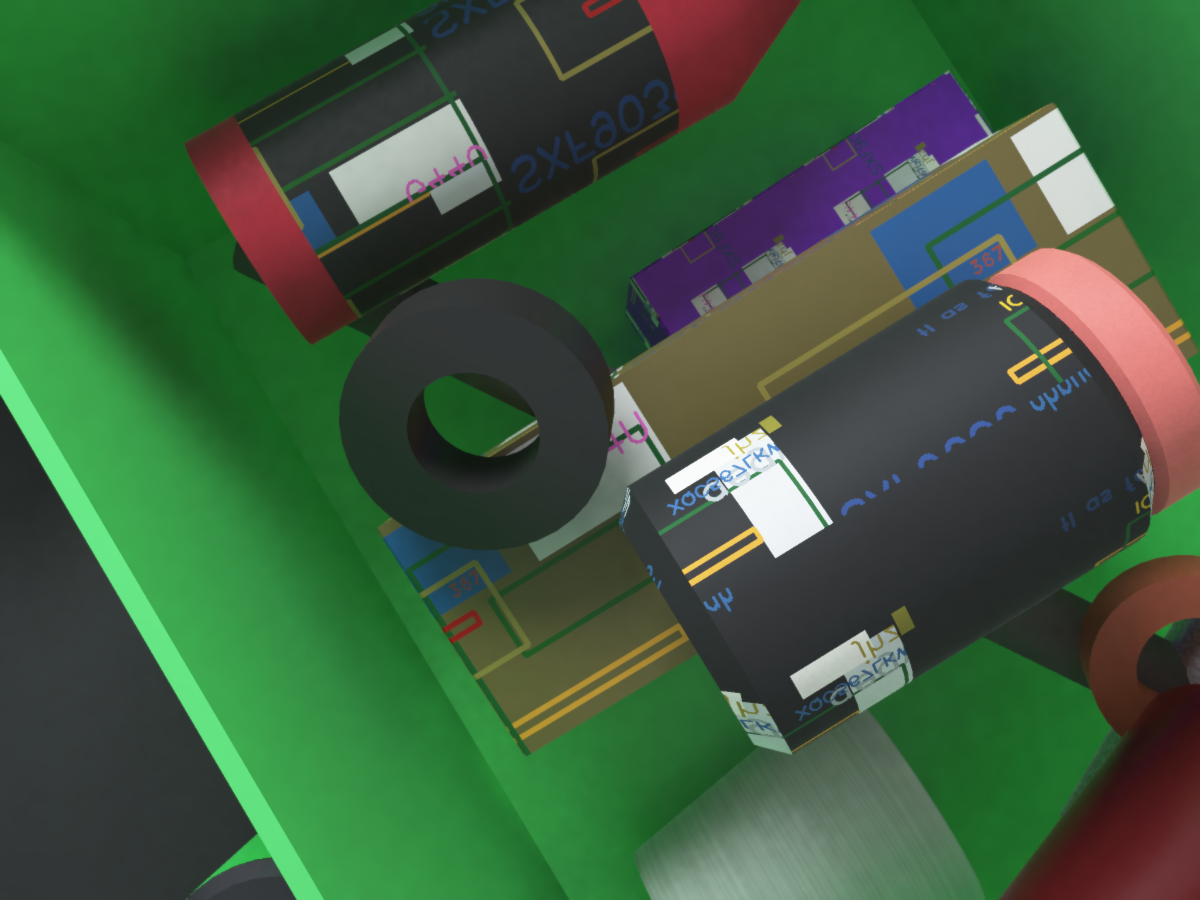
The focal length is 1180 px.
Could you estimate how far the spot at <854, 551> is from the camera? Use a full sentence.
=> In this image, the depth of the spot at <854, 551> is roughly 23.4 centimetres.
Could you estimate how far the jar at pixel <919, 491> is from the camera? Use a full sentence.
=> In this image, the depth of the jar at pixel <919, 491> is roughly 23.5 centimetres.
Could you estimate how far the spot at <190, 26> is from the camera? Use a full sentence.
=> In this image, the depth of the spot at <190, 26> is roughly 31.4 centimetres.
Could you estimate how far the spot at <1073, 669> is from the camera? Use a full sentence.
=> In this image, the depth of the spot at <1073, 669> is roughly 36.4 centimetres.
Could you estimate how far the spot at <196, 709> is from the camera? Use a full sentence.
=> In this image, the depth of the spot at <196, 709> is roughly 22.6 centimetres.
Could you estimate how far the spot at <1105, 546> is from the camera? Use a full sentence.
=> In this image, the depth of the spot at <1105, 546> is roughly 24.8 centimetres.
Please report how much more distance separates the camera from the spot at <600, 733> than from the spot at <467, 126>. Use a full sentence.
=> The spot at <600, 733> is more remote from the camera than the spot at <467, 126> by 13.7 centimetres.
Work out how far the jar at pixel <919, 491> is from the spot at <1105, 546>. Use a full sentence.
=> The vector from the jar at pixel <919, 491> to the spot at <1105, 546> has a length of 4.6 centimetres.
